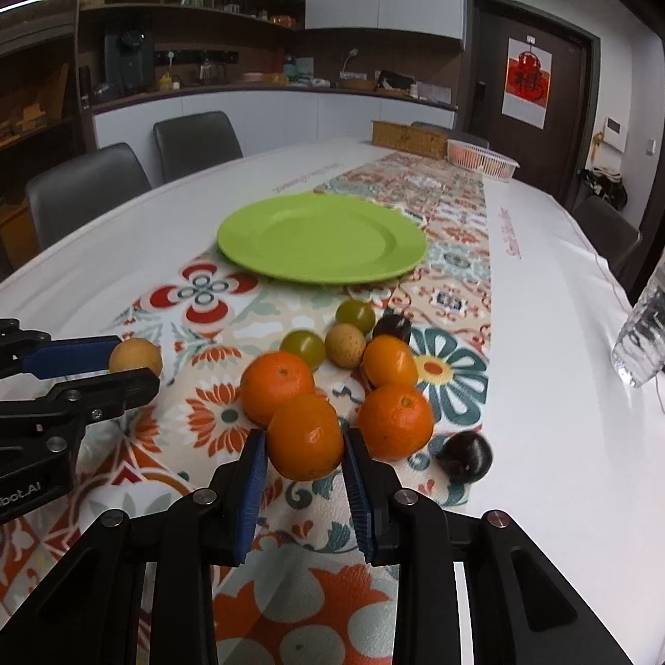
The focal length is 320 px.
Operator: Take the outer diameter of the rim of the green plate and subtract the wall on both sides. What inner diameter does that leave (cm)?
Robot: about 19.3 cm
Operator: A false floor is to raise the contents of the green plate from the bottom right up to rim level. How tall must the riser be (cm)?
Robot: about 1.5 cm
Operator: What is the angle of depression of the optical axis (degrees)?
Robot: about 42°
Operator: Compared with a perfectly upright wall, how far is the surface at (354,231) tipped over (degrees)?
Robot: about 88°
